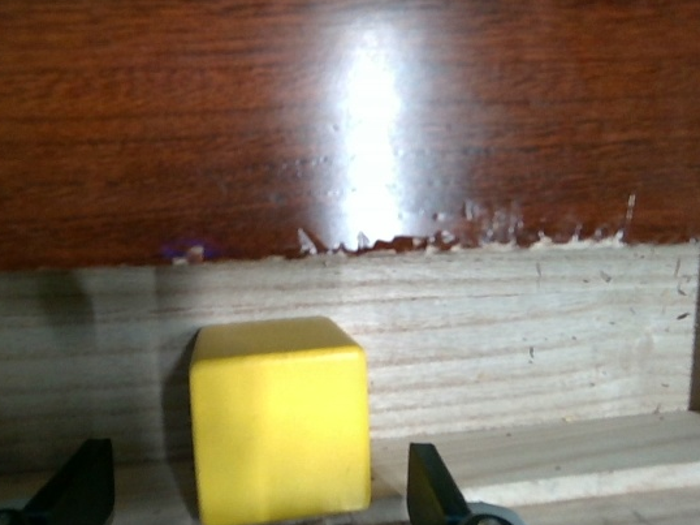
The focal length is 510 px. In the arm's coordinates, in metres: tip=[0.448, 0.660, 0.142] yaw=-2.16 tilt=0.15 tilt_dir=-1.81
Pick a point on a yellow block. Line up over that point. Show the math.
Yellow block: pixel (280, 421)
Going straight down, the gripper lands at: (265, 455)
Offset right in the picture ≈ 0.004 m
Offset up in the picture ≈ 0.018 m
Picture right, in the arm's axes = (cos(yaw), sin(yaw)) = (cos(-2.16), sin(-2.16)) = (-0.556, -0.831)
Picture up, in the arm's axes = (-sin(yaw), cos(yaw)) = (0.831, -0.556)
Move = offset right × picture right + offset up × picture up = 0.004 × (-0.556, -0.831) + 0.018 × (0.831, -0.556) = (0.013, -0.013) m
Target = tip + move = (0.448, 0.660) + (0.013, -0.013) = (0.461, 0.647) m
Length of the move = √(0.013² + (-0.013)²) = 0.018 m
Lined up before the move (within 0.02 m)? 0.018 < 0.02, so yes
